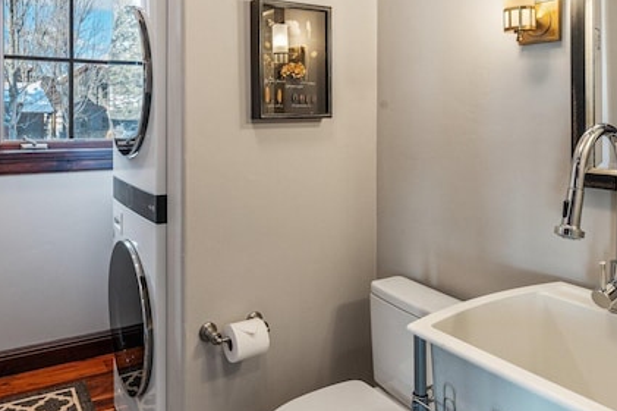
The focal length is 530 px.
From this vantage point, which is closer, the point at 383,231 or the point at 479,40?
the point at 479,40

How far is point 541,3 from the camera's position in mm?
1452

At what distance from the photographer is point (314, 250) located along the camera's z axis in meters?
1.95

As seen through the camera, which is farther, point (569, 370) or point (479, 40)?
point (479, 40)

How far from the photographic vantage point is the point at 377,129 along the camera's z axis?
2.05 meters

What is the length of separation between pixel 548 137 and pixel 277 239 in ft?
2.97

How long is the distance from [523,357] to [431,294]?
0.44 meters

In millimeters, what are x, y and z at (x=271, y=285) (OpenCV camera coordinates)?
(-130, 277, 1857)

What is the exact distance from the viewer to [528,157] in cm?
154

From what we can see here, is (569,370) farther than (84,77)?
No

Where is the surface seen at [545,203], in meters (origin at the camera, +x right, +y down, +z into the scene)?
(0.66, -0.01, 1.51)

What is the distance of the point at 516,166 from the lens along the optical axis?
158 centimetres

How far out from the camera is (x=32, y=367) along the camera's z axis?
2786 mm

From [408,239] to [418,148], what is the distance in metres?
0.34

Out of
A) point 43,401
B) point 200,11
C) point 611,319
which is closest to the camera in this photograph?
point 611,319

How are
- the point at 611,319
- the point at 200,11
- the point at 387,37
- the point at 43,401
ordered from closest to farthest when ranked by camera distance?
the point at 611,319 < the point at 200,11 < the point at 387,37 < the point at 43,401

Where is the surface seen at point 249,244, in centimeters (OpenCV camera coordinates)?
(-20, 13, 179)

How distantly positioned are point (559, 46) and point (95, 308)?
8.70ft

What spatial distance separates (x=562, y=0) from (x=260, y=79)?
2.92ft

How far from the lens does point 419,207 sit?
6.26 ft

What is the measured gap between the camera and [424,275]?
191 cm

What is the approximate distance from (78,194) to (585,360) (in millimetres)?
2524

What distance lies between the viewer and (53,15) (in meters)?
2.82
